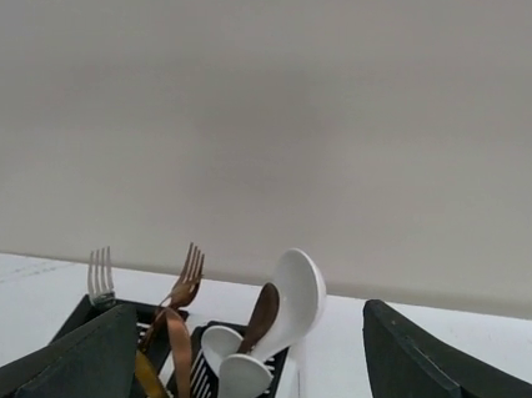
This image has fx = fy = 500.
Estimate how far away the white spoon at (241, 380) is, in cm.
42.3
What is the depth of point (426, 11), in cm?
41.5
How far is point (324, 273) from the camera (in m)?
0.635
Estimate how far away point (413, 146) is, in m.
0.498
